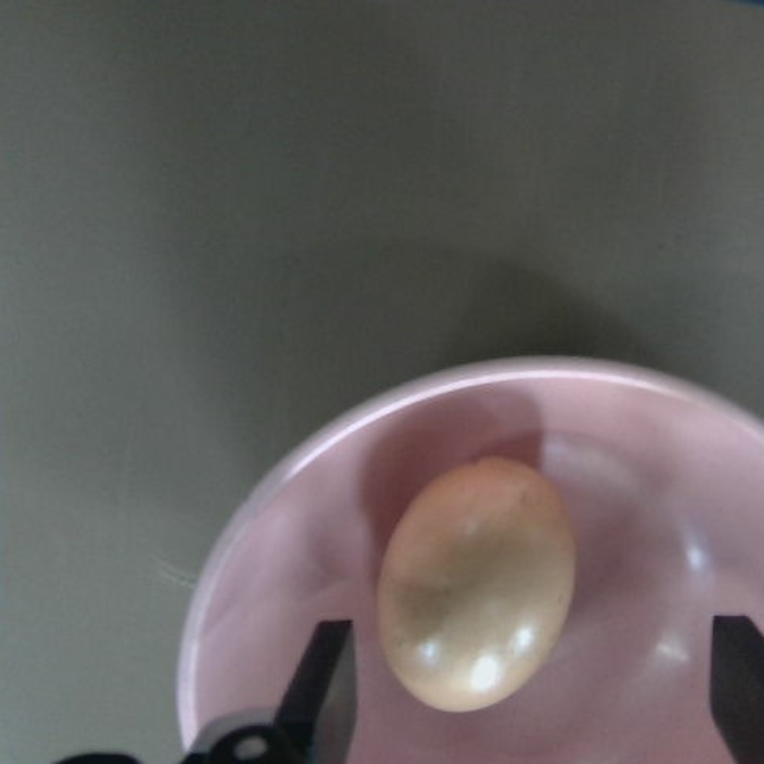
Input: gripper axis vs the small pink bowl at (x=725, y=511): inside 20 mm?
A. Yes
B. No
Output: B
Input: Need the left-right offset of the tan egg wrt the fingertips. Answer in millimeters.
Output: 11 mm to the left.
Input: what depth is the tan egg at
A. 154 mm
B. 309 mm
Output: A
Input: Need the vertical delta between the gripper's pointing axis and the tan egg in tool coordinates. Answer in millimeters.
Output: 17 mm up.
